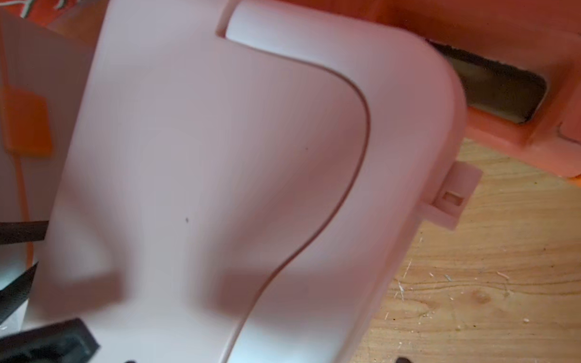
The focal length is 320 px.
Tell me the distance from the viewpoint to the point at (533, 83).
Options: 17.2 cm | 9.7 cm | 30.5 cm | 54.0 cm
17.2 cm
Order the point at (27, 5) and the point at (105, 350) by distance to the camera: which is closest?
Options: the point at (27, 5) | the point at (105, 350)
the point at (105, 350)
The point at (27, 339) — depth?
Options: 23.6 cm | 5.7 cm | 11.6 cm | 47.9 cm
11.6 cm
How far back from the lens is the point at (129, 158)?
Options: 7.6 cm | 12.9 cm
12.9 cm
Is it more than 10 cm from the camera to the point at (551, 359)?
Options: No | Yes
Yes
